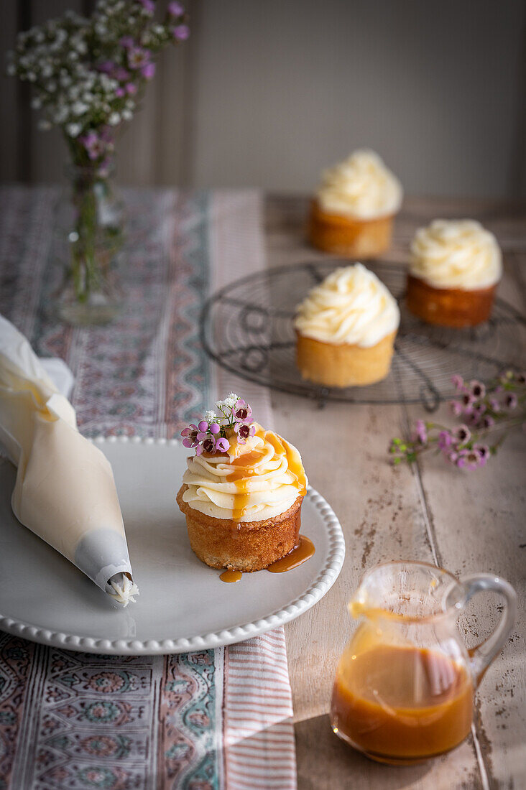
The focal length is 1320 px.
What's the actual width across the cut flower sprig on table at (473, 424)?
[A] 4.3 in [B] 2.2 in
[B] 2.2 in

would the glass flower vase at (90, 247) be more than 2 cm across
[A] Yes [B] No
[A] Yes

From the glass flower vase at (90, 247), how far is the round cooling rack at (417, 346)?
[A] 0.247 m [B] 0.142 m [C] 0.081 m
[A] 0.247 m

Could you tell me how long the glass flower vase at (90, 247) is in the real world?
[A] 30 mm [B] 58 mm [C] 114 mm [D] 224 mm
[C] 114 mm

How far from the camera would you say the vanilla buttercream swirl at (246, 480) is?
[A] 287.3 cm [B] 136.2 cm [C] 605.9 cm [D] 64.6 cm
[D] 64.6 cm

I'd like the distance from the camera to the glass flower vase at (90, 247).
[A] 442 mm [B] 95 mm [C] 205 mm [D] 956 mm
[D] 956 mm

